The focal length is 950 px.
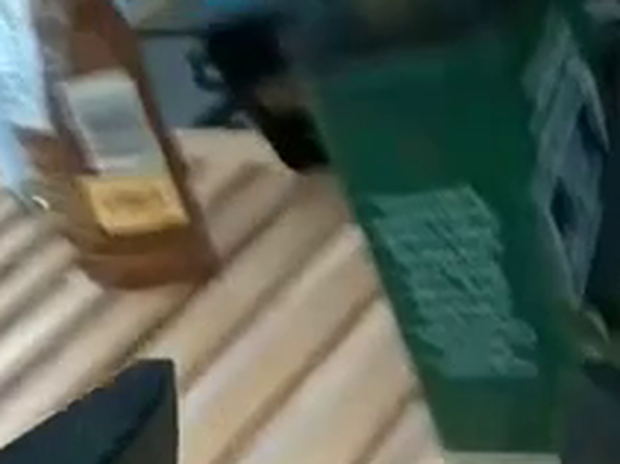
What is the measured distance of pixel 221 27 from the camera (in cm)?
23.4

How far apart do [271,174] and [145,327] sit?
0.245ft

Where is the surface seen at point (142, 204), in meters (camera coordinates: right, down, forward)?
(-0.043, -0.007, 0.243)

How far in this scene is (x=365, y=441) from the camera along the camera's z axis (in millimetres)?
183

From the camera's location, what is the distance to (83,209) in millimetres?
253

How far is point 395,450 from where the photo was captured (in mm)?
178

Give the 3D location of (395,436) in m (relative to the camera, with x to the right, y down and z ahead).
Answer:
(0.016, 0.039, 0.181)

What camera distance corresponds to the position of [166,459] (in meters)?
0.096

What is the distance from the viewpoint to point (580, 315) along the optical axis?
152 mm

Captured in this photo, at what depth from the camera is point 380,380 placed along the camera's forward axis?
19.7 cm

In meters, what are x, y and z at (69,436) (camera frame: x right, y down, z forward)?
(-0.021, 0.018, 0.081)

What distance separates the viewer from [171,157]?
23.6 centimetres

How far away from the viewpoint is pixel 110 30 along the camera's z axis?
221 millimetres

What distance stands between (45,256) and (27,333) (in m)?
0.044

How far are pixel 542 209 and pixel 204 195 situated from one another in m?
0.170
